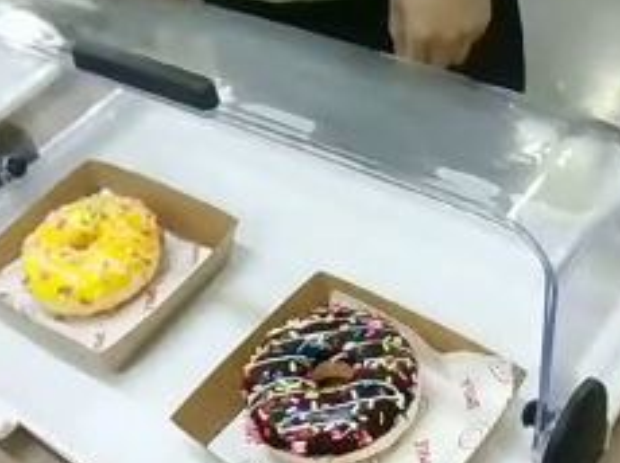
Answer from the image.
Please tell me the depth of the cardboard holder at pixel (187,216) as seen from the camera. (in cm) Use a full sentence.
The z-distance from the camera to the cardboard holder at pixel (187,216) is 63 cm.
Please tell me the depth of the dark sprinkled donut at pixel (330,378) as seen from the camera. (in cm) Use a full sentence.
The z-distance from the camera to the dark sprinkled donut at pixel (330,378) is 50 cm.
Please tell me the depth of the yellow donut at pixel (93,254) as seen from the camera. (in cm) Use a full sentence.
The z-distance from the camera to the yellow donut at pixel (93,254) is 61 cm.
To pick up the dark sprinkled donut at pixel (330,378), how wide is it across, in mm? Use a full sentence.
To grasp the dark sprinkled donut at pixel (330,378), the gripper must open about 90 mm.
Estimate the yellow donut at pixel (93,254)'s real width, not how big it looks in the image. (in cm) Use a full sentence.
The span of the yellow donut at pixel (93,254) from edge to edge is 9 cm.
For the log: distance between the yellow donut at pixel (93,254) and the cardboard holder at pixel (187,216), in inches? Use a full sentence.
Going straight from the yellow donut at pixel (93,254) to the cardboard holder at pixel (187,216) covers 3 in.
